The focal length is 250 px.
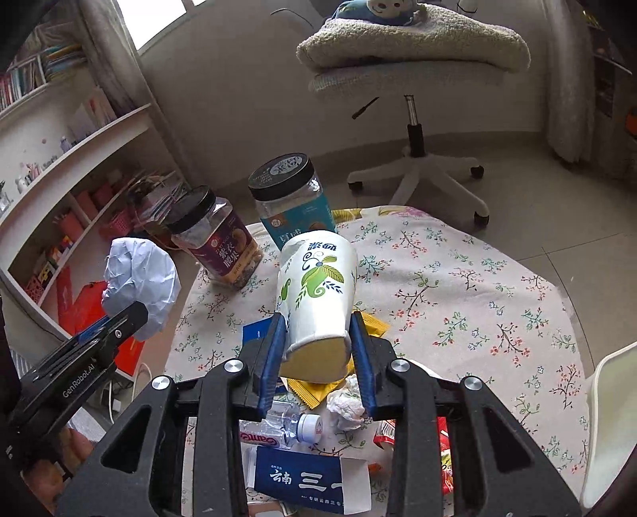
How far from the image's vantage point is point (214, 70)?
31.87 inches

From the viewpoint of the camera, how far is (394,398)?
6.5 centimetres

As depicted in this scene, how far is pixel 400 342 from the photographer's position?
10.52 inches

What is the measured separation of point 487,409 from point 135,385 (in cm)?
101.3

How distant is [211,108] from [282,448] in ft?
4.258

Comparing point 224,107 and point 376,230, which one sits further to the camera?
point 224,107

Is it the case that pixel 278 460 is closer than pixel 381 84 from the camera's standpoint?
Yes

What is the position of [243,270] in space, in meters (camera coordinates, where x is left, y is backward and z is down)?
(0.128, -0.408, 0.017)

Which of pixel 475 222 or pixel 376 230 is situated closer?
pixel 376 230

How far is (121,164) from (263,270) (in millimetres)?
1206

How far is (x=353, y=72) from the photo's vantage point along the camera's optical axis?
0.405m

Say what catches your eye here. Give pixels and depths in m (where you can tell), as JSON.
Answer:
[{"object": "dark blue carton", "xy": [307, 481]}, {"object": "white paper cup", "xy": [319, 290], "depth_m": 0.117}, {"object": "round table", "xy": [498, 278], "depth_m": 0.280}]

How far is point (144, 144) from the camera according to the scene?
37.40 inches

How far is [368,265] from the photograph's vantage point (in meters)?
0.347

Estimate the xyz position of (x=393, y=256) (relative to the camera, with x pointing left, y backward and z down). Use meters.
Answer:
(-0.109, -0.349, -0.005)

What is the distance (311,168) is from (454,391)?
29.9 cm

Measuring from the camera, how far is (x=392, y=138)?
1.063m

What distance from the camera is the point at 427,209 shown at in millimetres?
774
